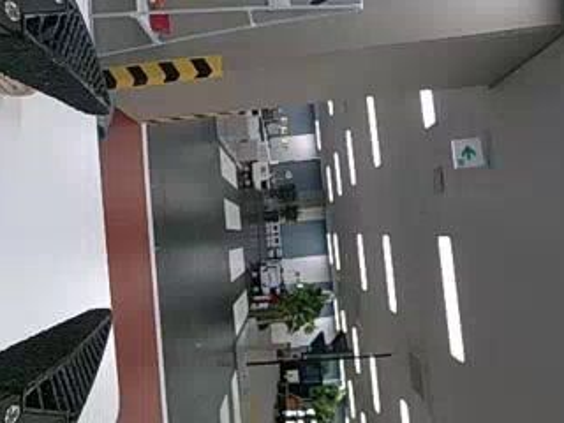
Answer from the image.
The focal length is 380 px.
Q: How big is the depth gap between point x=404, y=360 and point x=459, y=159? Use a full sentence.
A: The distance from the camera to point x=404, y=360 exceeds that to point x=459, y=159 by 2.95 meters.
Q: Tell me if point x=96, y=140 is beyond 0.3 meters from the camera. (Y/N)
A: Y
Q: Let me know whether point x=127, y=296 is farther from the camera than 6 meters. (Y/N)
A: N
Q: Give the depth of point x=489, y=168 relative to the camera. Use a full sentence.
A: Point x=489, y=168 is at a depth of 3.09 meters.
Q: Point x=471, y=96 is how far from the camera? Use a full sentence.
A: Seen from the camera, point x=471, y=96 lies at a depth of 3.24 meters.
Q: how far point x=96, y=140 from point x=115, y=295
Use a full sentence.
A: Point x=96, y=140 and point x=115, y=295 sit about 1.99 meters from each other.
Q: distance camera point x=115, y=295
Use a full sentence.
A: The depth of point x=115, y=295 is 2.33 meters.
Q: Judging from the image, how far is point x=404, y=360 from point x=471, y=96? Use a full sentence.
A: The distance of point x=404, y=360 from point x=471, y=96 is about 4.27 meters.
